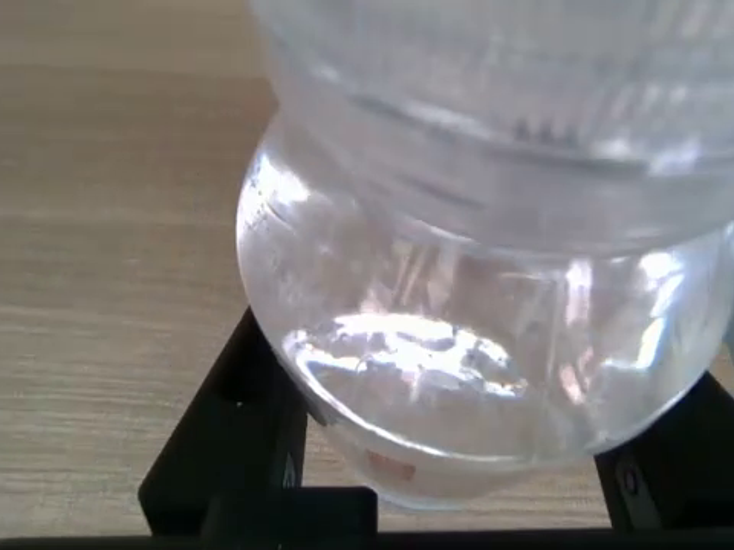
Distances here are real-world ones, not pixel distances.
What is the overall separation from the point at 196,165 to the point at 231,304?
0.094 metres

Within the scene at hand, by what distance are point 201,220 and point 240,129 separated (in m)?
0.070

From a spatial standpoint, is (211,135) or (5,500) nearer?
(5,500)

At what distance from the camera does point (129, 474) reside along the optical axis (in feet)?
0.719

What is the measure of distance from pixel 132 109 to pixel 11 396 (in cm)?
17.9

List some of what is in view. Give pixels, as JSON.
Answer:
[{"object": "clear plastic bottle", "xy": [497, 291]}]

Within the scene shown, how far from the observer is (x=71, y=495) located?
215mm

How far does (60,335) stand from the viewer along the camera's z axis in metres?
0.247

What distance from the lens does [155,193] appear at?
0.945 feet

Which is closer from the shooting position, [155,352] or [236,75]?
[155,352]

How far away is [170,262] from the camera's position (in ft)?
0.883

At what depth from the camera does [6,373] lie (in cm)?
23.7

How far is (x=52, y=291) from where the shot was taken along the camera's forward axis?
25.7 cm

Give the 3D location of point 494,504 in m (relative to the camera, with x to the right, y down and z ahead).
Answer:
(0.056, 0.102, 0.218)

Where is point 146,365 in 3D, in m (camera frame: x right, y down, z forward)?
(-0.106, 0.044, 0.242)

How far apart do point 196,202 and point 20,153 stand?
107 mm

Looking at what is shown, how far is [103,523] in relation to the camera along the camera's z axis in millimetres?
209

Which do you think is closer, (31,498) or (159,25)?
(31,498)
